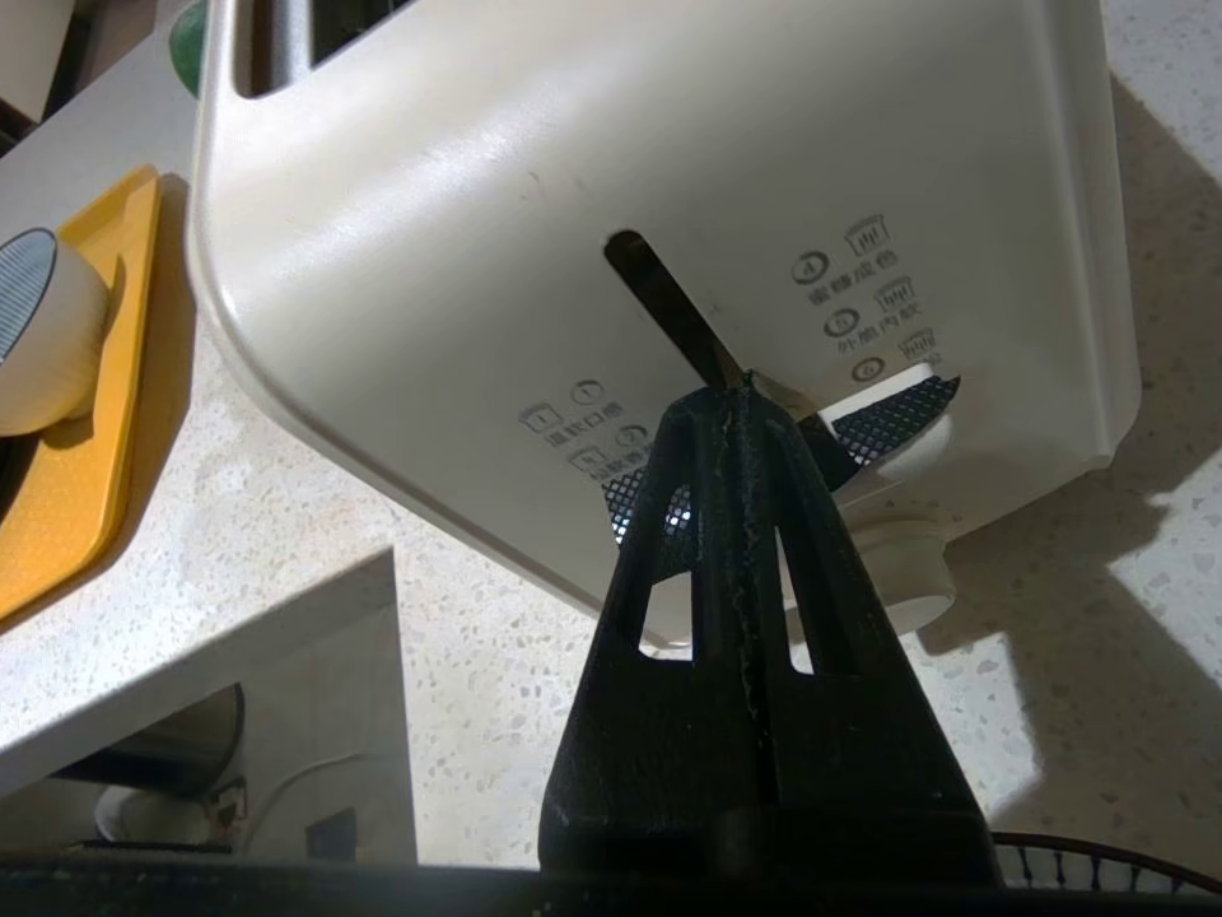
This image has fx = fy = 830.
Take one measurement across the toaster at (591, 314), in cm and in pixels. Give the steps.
True span ~ 13.7 cm
Opposite edges: (208, 314), (1130, 314)
Apparent span = 1130 - 208 = 922 px
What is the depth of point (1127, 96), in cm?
22.9
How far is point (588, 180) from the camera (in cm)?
9.3
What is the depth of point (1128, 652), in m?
0.178
